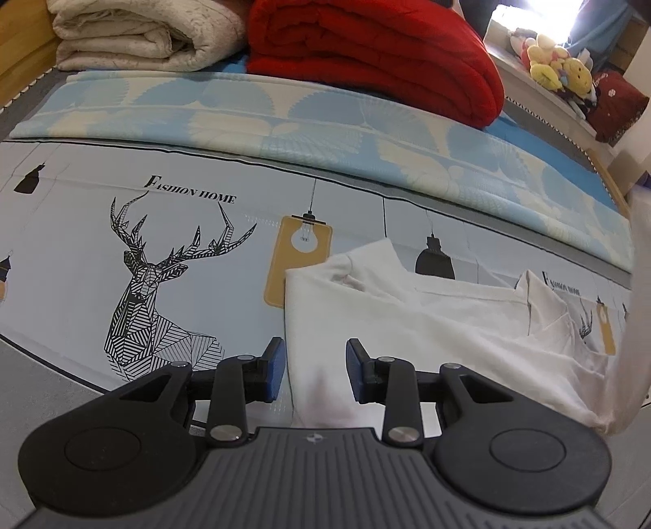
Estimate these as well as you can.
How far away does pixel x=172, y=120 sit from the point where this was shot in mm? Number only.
393
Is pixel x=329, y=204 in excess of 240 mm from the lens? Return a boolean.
True
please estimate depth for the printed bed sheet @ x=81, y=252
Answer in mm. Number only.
269
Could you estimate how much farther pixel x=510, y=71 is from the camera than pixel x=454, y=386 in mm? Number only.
682
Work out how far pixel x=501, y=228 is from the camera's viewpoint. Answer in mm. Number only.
435
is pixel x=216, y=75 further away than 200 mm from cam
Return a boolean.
True
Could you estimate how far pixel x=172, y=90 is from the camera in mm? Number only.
440
